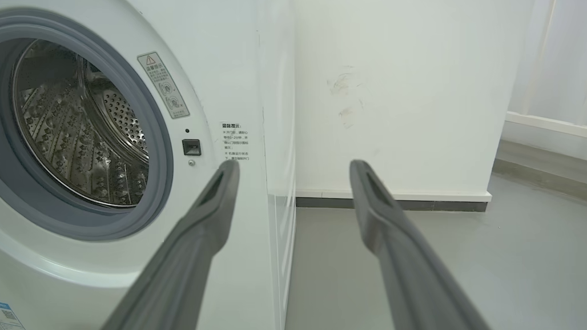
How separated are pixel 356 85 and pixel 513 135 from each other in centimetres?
108.5

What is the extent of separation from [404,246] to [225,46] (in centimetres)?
27.7

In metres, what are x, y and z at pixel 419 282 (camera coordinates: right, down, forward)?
(0.031, 0.029, 0.070)

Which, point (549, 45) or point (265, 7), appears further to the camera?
point (549, 45)

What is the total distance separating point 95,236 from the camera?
0.449 meters

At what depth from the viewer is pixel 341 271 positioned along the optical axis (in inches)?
31.54

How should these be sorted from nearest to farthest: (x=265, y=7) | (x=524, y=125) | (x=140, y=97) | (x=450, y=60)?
1. (x=265, y=7)
2. (x=140, y=97)
3. (x=450, y=60)
4. (x=524, y=125)

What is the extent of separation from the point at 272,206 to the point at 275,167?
0.057 m

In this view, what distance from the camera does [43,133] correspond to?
61.4 cm

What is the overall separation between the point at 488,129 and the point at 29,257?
1.207m

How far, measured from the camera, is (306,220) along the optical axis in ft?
3.360

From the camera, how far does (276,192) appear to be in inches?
17.04

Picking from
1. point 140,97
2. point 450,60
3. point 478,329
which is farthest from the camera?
point 450,60

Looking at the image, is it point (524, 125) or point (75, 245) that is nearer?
point (75, 245)

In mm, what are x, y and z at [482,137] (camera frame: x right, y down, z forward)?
(621, -92, 917)

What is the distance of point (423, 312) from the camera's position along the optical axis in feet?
0.213

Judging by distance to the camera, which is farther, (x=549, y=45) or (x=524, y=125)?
(x=524, y=125)

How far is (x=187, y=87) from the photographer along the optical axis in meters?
0.329

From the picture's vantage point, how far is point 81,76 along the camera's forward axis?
685mm

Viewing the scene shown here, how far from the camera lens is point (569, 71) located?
1183 millimetres

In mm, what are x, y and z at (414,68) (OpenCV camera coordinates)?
(371, -297, 850)

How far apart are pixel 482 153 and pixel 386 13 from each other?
559 mm

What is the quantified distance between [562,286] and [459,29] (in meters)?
0.747
